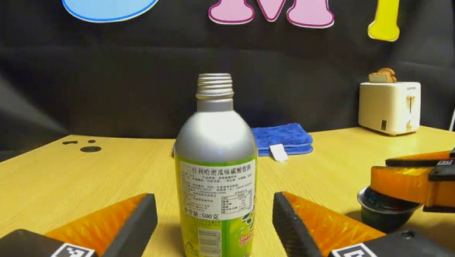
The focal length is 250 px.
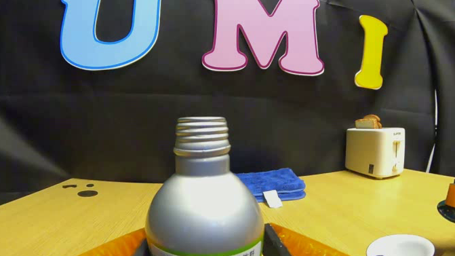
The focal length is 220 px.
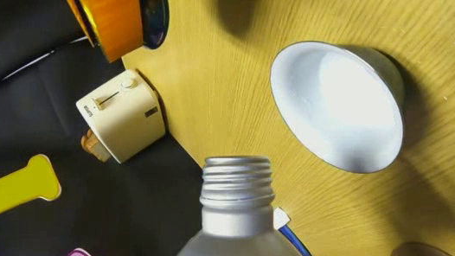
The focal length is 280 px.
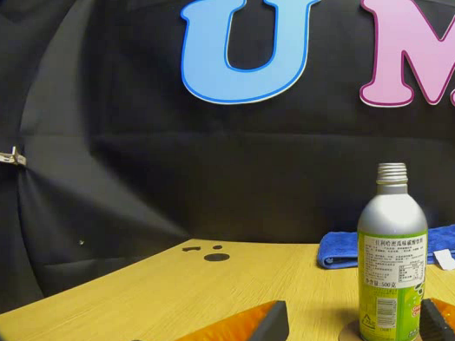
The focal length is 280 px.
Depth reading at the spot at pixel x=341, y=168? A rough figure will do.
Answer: The camera is separated from the spot at pixel x=341, y=168 by 50 cm.
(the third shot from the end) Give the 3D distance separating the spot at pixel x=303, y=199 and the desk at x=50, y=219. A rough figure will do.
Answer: From the spot at pixel x=303, y=199 to the desk at x=50, y=219 it is 52 cm.
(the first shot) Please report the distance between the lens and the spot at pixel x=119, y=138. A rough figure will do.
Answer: Looking through the camera, the spot at pixel x=119, y=138 is about 62 cm away.
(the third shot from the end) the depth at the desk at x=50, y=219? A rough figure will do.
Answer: The camera's distance to the desk at x=50, y=219 comes out to 27 cm.
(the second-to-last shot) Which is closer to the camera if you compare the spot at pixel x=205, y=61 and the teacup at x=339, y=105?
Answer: Comparing the spot at pixel x=205, y=61 and the teacup at x=339, y=105, the smaller distance from the camera belongs to the teacup at x=339, y=105.
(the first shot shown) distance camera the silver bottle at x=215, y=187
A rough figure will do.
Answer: The silver bottle at x=215, y=187 appears at a camera distance of 16 cm.
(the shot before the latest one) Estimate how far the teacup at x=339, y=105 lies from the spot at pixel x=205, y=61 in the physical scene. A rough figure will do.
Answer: The spot at pixel x=205, y=61 and the teacup at x=339, y=105 are 18 cm apart.
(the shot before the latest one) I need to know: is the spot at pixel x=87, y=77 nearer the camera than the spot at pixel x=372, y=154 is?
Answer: No
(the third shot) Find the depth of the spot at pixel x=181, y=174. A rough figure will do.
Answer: Along the camera's viewing axis, the spot at pixel x=181, y=174 is 59 cm out.
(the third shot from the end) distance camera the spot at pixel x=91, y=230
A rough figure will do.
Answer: Seen from the camera, the spot at pixel x=91, y=230 lies at a depth of 27 cm.
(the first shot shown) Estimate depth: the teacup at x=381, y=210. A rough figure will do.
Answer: From the lens, the teacup at x=381, y=210 is about 19 cm away.
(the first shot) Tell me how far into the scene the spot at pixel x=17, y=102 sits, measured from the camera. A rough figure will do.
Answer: The depth of the spot at pixel x=17, y=102 is 53 cm.
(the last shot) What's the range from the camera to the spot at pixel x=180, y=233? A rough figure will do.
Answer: The range from the camera to the spot at pixel x=180, y=233 is 67 cm.
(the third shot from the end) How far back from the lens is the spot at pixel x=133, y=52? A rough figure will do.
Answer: The spot at pixel x=133, y=52 has a depth from the camera of 44 cm.
